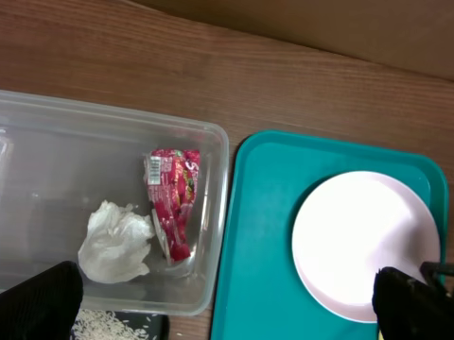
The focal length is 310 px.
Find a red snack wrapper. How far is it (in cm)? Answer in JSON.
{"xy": [172, 164], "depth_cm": 37.2}
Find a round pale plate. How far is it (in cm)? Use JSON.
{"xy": [365, 230], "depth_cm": 42.1}
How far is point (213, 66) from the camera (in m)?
0.427
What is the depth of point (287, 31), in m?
0.420
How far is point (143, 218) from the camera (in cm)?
35.1
